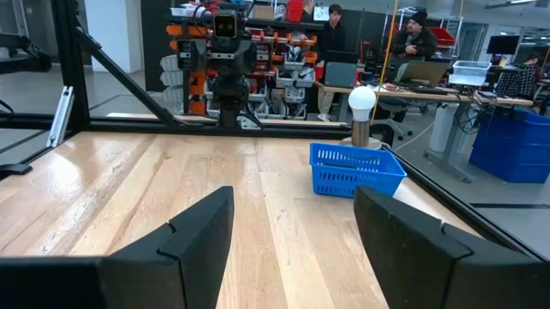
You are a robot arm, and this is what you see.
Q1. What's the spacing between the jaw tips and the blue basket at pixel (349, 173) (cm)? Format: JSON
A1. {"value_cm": 38.3}

